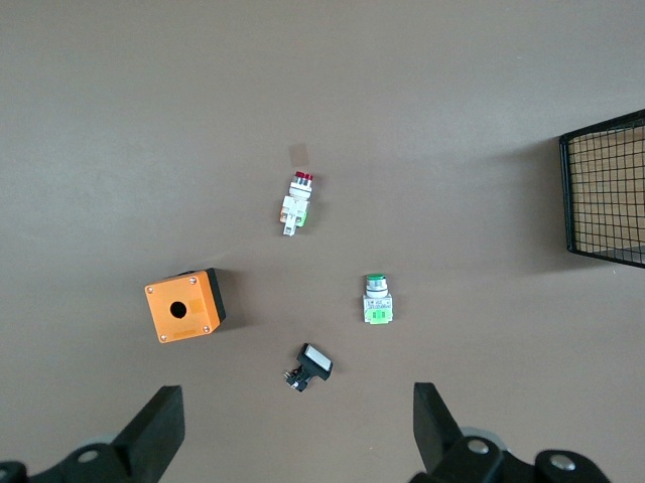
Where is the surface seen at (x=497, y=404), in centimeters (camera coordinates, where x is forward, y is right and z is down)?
(55.4, 24.5, 22.6)

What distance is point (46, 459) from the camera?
1.949ft

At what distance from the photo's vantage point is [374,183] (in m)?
0.524

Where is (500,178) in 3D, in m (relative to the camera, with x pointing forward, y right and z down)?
(0.516, 0.232, -0.089)

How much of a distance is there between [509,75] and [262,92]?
32.1 centimetres

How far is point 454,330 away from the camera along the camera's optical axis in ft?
1.784

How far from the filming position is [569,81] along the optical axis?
0.498m

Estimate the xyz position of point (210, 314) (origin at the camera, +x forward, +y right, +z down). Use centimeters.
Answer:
(49.8, -14.7, 8.8)

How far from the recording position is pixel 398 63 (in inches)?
19.83

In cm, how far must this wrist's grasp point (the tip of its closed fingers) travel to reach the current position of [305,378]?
40.4

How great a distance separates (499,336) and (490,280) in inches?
3.22

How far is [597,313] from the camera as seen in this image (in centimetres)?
53.3

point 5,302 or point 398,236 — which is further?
point 5,302

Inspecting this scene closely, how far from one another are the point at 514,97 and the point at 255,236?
38.8 cm

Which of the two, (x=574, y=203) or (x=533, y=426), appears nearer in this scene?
(x=574, y=203)

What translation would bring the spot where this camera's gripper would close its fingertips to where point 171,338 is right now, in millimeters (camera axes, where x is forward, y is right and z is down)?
(331, -186, 56)

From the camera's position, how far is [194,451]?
0.583 meters

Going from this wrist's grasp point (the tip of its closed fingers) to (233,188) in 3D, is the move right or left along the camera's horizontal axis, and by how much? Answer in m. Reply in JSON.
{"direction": "left", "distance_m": 0.115}

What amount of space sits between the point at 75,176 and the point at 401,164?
0.450 meters

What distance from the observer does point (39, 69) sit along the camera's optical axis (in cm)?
52.2

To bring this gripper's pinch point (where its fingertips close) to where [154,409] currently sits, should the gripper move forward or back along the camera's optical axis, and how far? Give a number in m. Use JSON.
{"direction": "back", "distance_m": 0.035}

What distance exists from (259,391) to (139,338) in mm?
191

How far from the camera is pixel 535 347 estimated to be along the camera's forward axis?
1.778 feet

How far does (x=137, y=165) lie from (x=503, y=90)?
498mm
